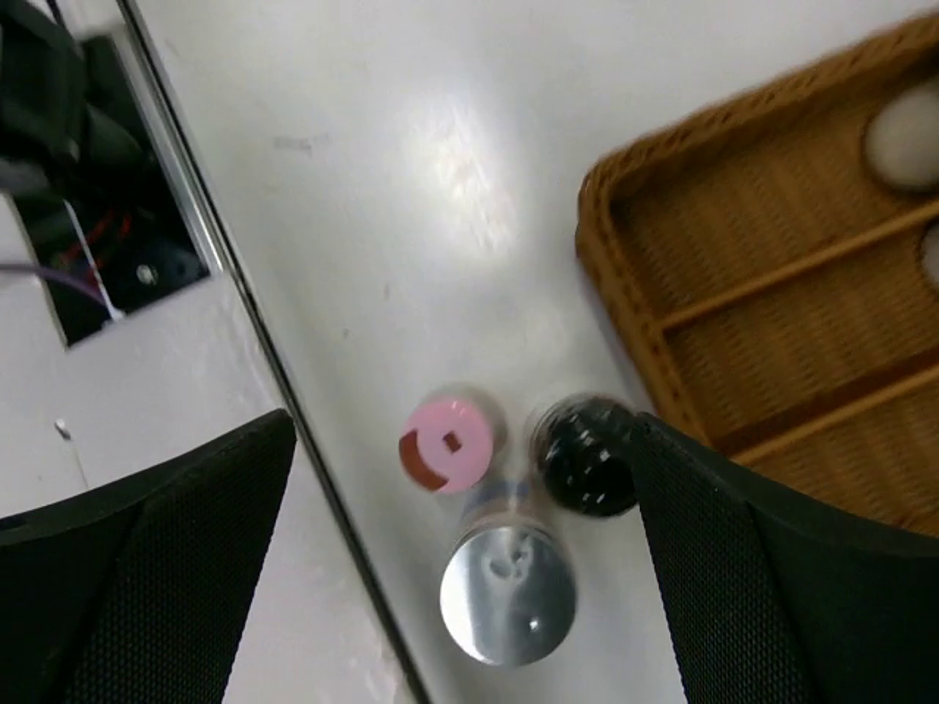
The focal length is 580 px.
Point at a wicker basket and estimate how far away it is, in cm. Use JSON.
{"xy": [771, 301], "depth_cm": 37.4}
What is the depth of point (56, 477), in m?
0.396
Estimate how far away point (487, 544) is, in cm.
23.4
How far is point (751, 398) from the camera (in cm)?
37.0
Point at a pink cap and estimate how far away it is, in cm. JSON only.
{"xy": [448, 443], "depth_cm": 28.1}
